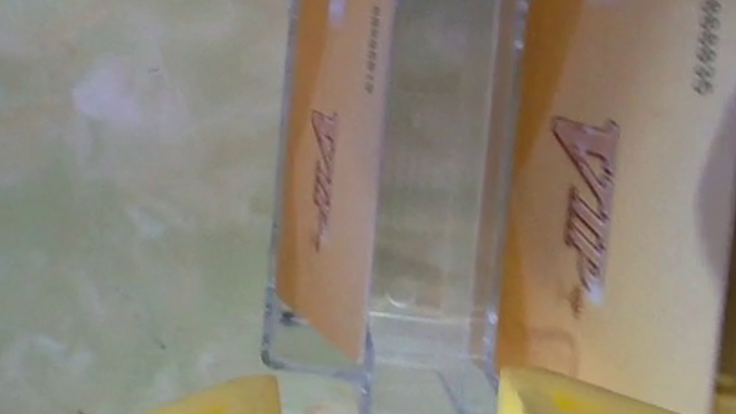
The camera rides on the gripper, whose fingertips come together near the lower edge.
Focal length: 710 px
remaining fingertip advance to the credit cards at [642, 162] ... 3 cm
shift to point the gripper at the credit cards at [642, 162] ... right: 4 cm and up: 2 cm
